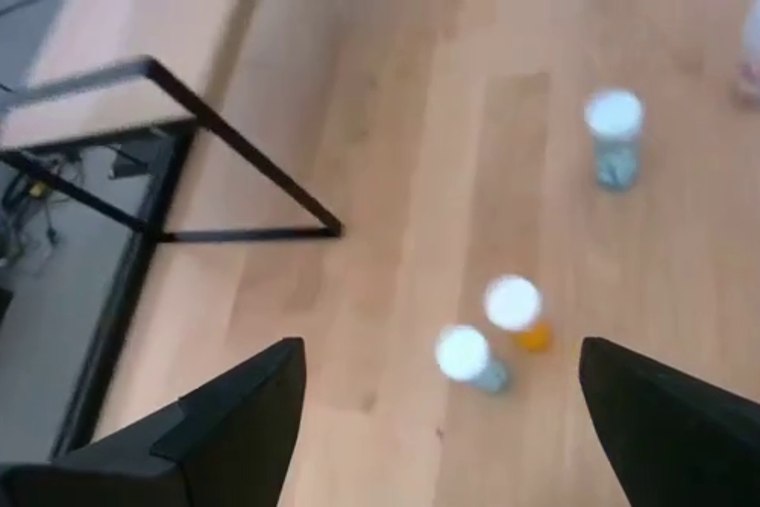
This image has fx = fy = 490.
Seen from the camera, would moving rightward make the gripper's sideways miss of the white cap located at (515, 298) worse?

no

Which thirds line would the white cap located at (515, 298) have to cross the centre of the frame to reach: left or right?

left

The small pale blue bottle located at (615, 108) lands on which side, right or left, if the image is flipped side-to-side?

left

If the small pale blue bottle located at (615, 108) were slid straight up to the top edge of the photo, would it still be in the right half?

yes

